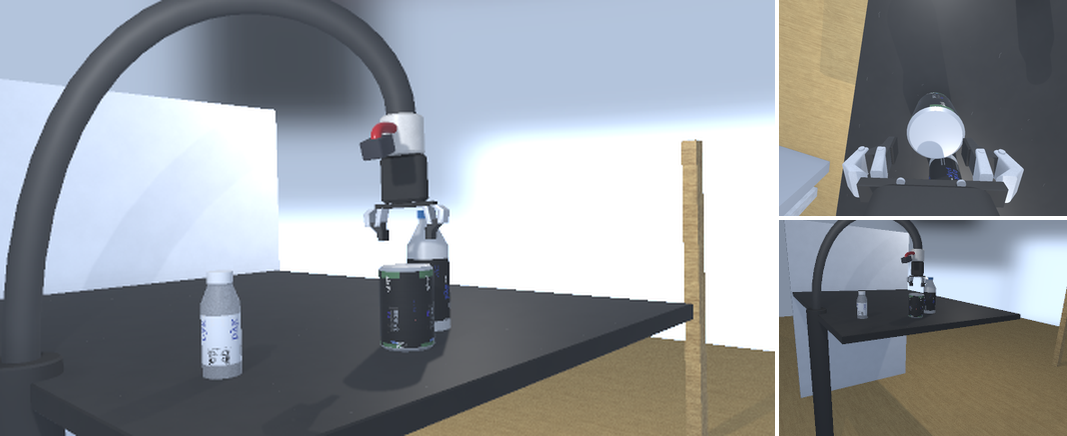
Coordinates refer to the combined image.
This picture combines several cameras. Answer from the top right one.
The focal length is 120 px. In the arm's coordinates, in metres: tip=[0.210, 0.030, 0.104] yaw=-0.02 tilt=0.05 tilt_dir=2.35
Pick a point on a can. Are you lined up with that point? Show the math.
Can: at (935, 127)
Where the gripper would land: (930, 129)
Gap right in the picture ≈ 0.007 m
Gap up in the picture ≈ 0.002 m
Picture right, in the arm's axes = (cos(yaw), sin(yaw)) = (cos(-0.02), sin(-0.02)) = (1.000, -0.020)
Picture up, in the arm's axes = (-sin(yaw), cos(yaw)) = (0.020, 1.000)
Move = gap right · picture right + gap up · picture up = 0.007 · (1.000, -0.020) + 0.002 · (0.020, 1.000) = (0.007, 0.002) m
New position = tip + move = (0.210, 0.030) + (0.007, 0.002) = (0.217, 0.032) m
Distance to move = √(0.007² + 0.002²) = 0.007 m
Lined up (within 0.02 m)? 0.007 < 0.02, so yes
